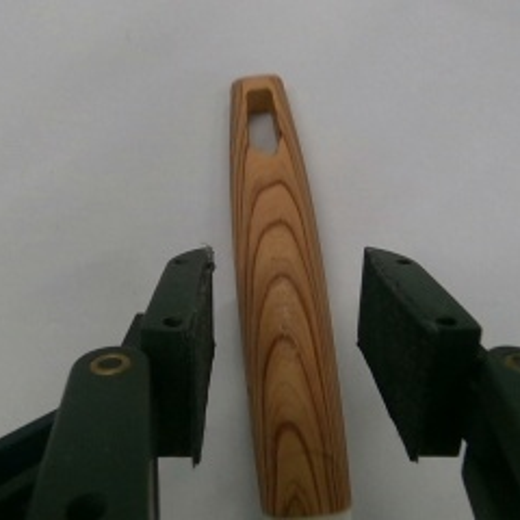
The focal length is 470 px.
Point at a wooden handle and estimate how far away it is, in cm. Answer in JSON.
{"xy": [284, 358], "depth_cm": 11.3}
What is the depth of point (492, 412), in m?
0.064
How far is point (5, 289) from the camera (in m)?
0.140
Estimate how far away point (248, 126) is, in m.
0.140
